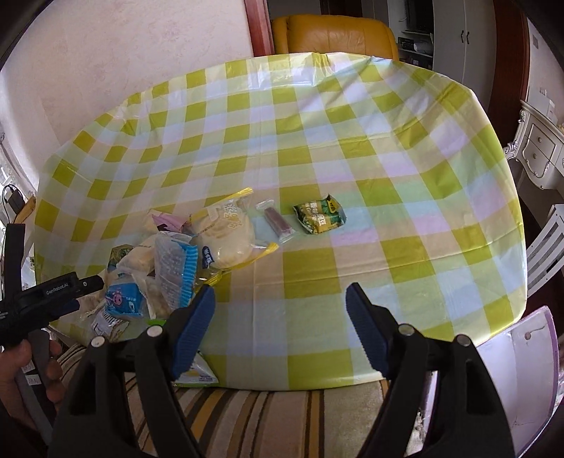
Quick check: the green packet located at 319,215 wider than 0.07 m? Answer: no
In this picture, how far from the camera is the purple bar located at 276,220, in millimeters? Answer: Estimated at 256 mm.
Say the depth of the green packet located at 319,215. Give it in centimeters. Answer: Close to 24 cm.
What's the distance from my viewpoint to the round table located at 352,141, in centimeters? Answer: The round table located at 352,141 sits about 35 cm away.
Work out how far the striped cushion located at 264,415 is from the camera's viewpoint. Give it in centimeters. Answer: About 12 cm.
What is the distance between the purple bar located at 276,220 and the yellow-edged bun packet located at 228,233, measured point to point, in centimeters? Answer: Close to 6 cm.
